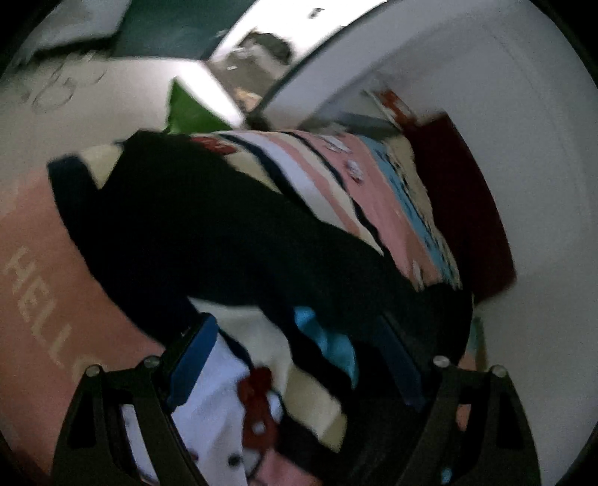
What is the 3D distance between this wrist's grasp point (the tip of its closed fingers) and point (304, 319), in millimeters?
81

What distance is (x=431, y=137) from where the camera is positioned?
1.23 m

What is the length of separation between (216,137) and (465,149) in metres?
1.65

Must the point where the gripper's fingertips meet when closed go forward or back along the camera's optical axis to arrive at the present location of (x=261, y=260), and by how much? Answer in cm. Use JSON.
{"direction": "forward", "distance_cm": 4.0}

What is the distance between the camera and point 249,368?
0.15 metres

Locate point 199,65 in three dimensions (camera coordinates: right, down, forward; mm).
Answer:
(-710, -1365, 1152)

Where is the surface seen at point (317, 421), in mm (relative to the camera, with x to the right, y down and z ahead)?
(19, 151, 163)

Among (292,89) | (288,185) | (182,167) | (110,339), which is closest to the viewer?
(110,339)

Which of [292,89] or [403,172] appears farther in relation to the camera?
[403,172]

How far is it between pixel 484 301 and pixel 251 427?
2.06m

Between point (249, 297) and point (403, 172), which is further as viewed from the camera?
point (403, 172)

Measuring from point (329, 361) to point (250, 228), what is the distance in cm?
15.2

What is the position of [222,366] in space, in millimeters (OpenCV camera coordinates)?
(-51, 80, 140)

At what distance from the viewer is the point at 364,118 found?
3.941 feet

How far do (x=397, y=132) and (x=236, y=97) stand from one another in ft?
3.66

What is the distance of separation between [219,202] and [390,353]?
142 mm

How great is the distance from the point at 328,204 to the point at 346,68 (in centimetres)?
97.6

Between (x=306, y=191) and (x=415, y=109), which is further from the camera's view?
(x=415, y=109)

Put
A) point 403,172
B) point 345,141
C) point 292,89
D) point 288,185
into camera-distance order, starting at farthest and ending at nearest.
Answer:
point 403,172 > point 292,89 > point 345,141 > point 288,185

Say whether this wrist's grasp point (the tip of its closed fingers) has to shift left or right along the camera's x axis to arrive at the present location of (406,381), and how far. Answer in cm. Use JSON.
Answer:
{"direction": "right", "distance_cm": 4.3}

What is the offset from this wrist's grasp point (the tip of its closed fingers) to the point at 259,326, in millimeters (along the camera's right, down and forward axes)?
(-29, 26, 45)

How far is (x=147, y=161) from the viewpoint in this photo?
0.12 meters

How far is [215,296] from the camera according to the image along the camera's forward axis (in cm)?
14.7

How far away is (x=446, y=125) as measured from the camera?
114.5 centimetres

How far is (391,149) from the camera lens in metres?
1.20

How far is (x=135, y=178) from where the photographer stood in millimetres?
115

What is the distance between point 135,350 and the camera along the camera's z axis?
9.8 cm
